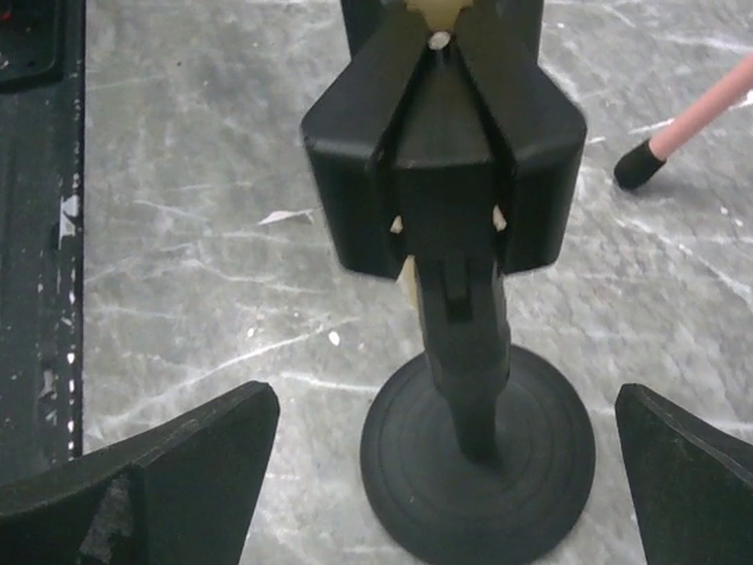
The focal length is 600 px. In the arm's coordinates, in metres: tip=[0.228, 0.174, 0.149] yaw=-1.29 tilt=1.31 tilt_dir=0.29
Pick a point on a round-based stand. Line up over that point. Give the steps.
Round-based stand: pixel (477, 515)
Spot straight below the gripper: (442, 400)
Error right in the image ≈ 0.004 m
Error up in the image ≈ -0.008 m
Image right, in the arm's axes = (cos(yaw), sin(yaw)) = (cos(-1.29), sin(-1.29)) = (0.277, -0.961)
Image up, in the arm's axes = (-sin(yaw), cos(yaw)) = (0.961, 0.277)
Move = error right × image right + error up × image up = 0.004 × (0.277, -0.961) + (-0.008) × (0.961, 0.277) = (-0.007, -0.006) m
Target = tip + move = (0.228, 0.174) + (-0.007, -0.006) = (0.221, 0.168) m
Distance to move = √((-0.007)² + (-0.006)²) = 0.009 m
Lined up before moving (within 0.02 m)? 0.009 < 0.02, so yes
